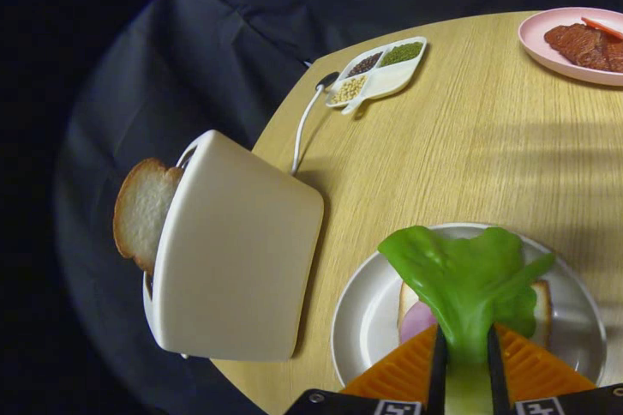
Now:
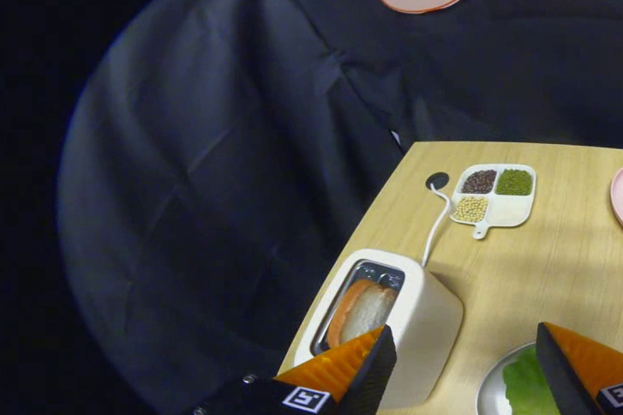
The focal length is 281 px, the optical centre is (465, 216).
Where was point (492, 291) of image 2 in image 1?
[364, 174]
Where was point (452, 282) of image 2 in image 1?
[319, 177]
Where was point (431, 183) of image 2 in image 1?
[320, 84]
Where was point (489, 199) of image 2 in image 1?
[369, 75]
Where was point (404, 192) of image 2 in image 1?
[295, 102]
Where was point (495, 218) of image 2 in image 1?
[373, 90]
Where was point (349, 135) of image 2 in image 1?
[258, 75]
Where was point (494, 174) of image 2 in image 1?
[381, 54]
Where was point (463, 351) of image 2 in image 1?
[330, 265]
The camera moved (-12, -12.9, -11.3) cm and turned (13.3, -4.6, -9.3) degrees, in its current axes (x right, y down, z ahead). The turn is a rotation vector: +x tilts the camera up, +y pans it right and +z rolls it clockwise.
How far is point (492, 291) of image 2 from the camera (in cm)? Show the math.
In image 1: (364, 174)
Lens distortion: too large to triangulate
Estimated depth ≈ 40.8 cm
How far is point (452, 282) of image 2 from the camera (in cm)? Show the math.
In image 1: (319, 177)
Lens distortion: too large to triangulate
Estimated depth ≈ 43.8 cm
